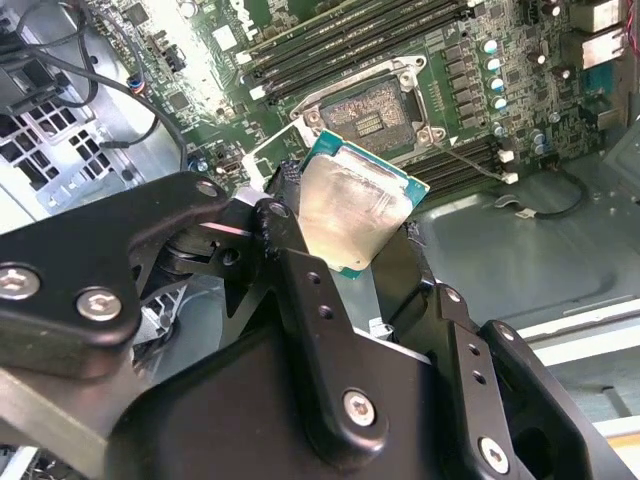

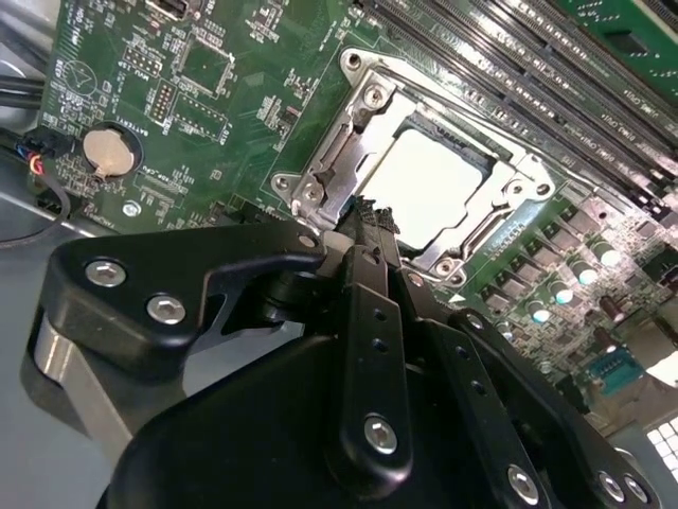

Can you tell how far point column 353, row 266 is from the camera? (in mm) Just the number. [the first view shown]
161
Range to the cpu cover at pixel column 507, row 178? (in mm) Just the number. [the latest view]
166
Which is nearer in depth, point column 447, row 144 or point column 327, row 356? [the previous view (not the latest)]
point column 327, row 356
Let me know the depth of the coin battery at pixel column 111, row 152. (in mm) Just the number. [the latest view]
166
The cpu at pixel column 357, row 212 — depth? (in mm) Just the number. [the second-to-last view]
145
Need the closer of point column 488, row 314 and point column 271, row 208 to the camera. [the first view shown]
point column 271, row 208
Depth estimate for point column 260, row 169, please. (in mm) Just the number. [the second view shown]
174
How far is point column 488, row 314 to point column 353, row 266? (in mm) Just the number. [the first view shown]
125
